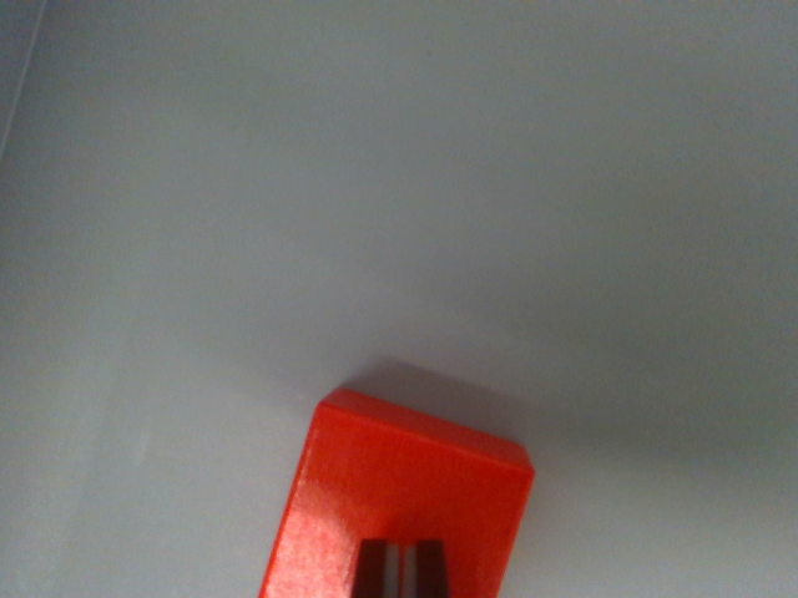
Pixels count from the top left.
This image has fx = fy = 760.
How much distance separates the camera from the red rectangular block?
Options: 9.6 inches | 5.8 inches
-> 5.8 inches
